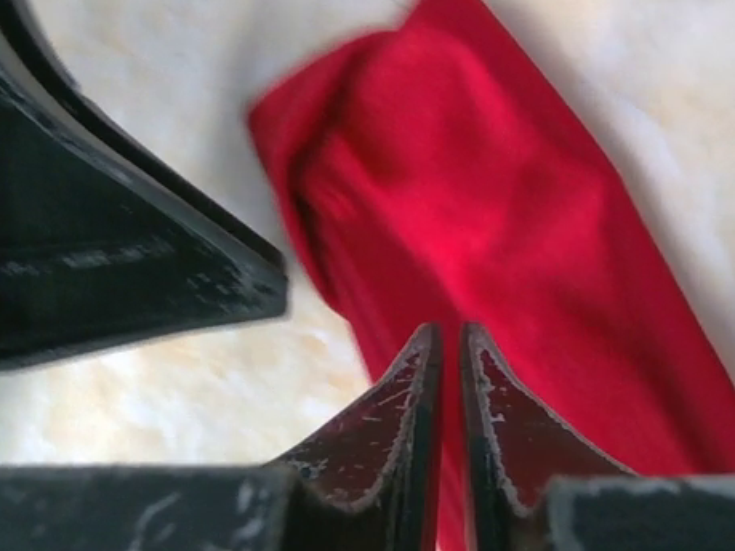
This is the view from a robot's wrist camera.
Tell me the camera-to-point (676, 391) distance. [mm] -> ~145 mm
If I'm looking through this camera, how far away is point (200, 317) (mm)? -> ~196 mm
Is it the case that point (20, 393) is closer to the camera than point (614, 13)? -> nope
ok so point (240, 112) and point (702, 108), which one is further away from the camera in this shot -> point (240, 112)
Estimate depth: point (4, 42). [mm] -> ~163 mm
